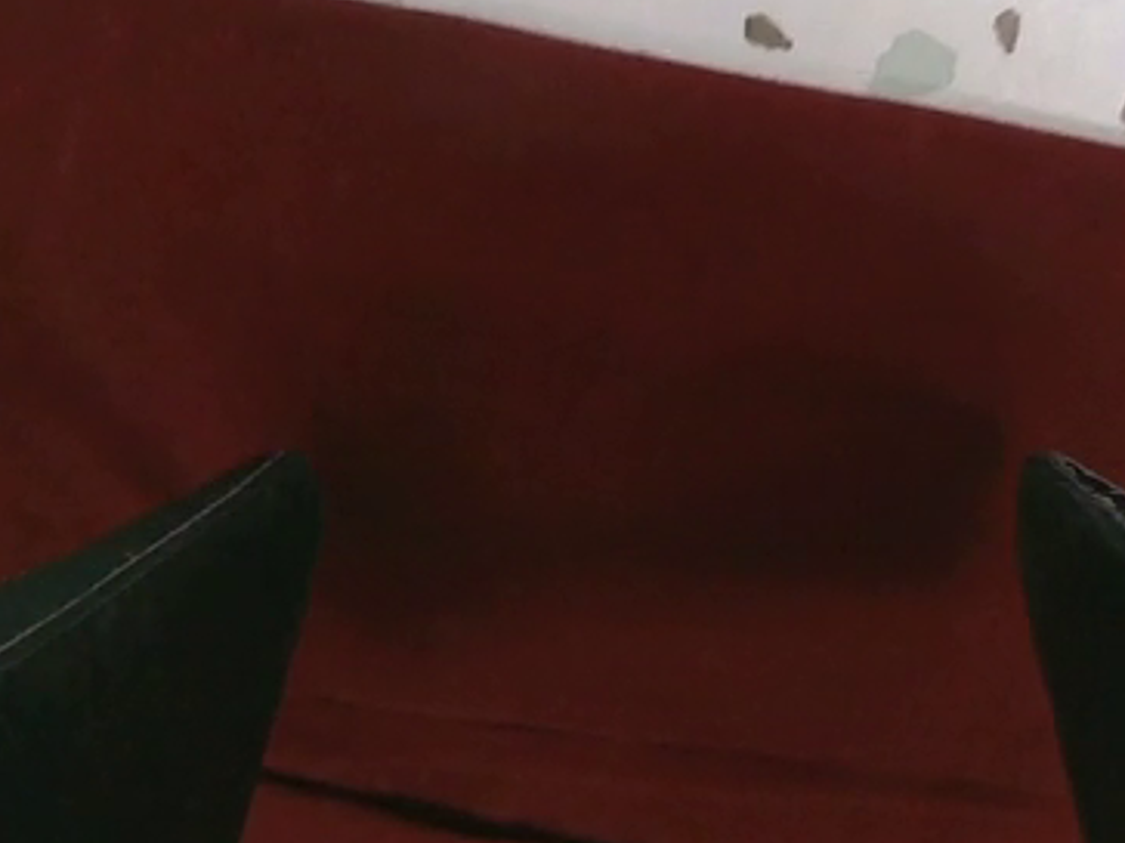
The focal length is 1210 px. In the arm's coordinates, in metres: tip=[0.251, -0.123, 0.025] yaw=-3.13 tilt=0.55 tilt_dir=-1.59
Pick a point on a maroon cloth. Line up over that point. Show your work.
Maroon cloth: at (669, 365)
Spot straight below the gripper: (662, 444)
Offset right in the image ≈ 0.001 m
Offset up in the image ≈ 0.011 m
Image right, in the arm's axes = (cos(yaw), sin(yaw)) = (cos(-3.13), sin(-3.13)) = (-1.000, -0.012)
Image up, in the arm's axes = (-sin(yaw), cos(yaw)) = (0.012, -1.000)
Move = offset right × image right + offset up × image up = 0.001 × (-1.000, -0.012) + 0.011 × (0.012, -1.000) = (-0.001, -0.011) m
New position = tip + move = (0.251, -0.123) + (-0.001, -0.011) = (0.250, -0.134) m
Distance to move = √((-0.001)² + (-0.011)²) = 0.011 m
Lined up already (within 0.02 m)? 0.011 < 0.02, so yes
